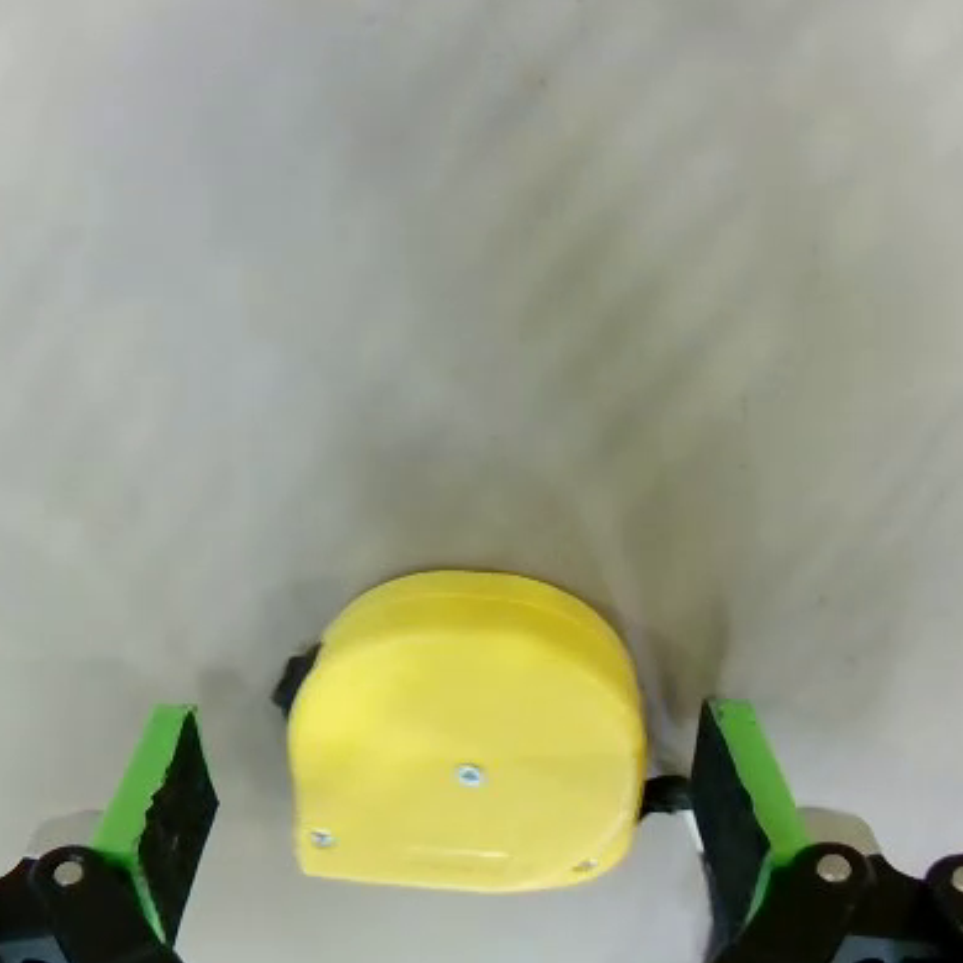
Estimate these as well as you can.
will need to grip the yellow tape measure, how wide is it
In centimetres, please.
5.5 centimetres
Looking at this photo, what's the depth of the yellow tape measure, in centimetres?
13.0 centimetres
